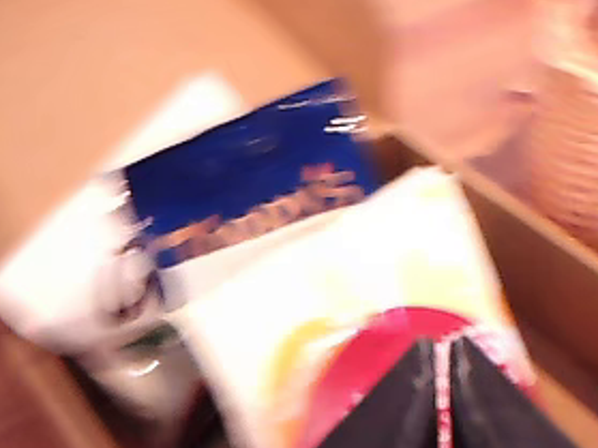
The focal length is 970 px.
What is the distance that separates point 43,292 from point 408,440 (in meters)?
0.283

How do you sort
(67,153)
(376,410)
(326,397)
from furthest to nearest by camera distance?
(67,153) → (326,397) → (376,410)

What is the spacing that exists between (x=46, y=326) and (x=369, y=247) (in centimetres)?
11.7

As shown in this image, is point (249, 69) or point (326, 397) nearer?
point (326, 397)

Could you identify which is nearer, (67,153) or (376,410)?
(376,410)

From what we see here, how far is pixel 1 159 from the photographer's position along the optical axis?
422 mm

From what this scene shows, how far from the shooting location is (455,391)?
4.46 inches

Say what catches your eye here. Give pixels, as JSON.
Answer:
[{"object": "shallow brown cardboard box", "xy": [566, 318]}]

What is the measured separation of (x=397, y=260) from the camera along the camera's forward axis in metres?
0.344

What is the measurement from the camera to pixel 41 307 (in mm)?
362

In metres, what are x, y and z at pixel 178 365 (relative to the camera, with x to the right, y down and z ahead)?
(-0.043, 0.051, 0.363)

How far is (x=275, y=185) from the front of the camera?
367 millimetres

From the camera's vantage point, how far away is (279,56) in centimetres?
45.4

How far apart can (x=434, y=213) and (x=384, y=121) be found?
0.088m

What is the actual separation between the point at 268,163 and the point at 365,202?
0.039 meters

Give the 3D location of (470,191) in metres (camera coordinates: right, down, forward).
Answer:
(0.072, -0.013, 0.405)

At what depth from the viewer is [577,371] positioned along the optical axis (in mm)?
387

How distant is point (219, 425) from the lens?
0.390 metres
